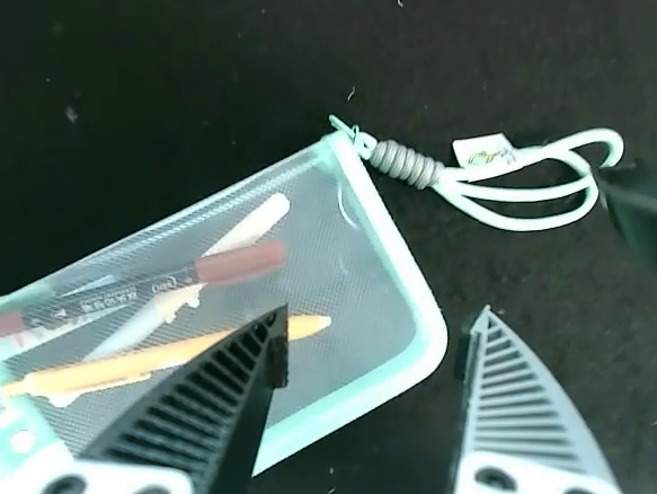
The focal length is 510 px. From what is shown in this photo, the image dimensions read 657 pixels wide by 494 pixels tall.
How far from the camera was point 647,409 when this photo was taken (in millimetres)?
258

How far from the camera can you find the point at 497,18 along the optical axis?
0.254 m

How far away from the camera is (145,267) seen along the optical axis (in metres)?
0.233

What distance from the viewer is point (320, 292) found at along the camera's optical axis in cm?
24.2

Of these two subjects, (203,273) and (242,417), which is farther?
(203,273)

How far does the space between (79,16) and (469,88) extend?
186 mm

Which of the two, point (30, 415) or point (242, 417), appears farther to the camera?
point (30, 415)

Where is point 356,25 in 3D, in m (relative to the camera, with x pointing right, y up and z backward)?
(0.014, 0.106, -0.246)

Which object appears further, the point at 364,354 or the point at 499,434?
the point at 364,354

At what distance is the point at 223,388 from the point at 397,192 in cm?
16.3

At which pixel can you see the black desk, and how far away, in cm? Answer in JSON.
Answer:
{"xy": [144, 90], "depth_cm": 23.5}

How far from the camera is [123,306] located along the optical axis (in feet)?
0.761

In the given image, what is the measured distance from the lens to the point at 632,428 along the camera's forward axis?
0.843 ft

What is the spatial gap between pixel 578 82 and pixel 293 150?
146mm

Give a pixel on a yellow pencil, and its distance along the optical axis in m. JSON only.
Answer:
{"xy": [166, 362], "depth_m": 0.232}

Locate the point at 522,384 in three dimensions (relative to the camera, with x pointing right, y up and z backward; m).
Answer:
(0.036, -0.026, -0.097)

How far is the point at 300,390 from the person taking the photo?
0.789 ft

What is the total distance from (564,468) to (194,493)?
55 millimetres

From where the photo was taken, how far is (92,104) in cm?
23.3
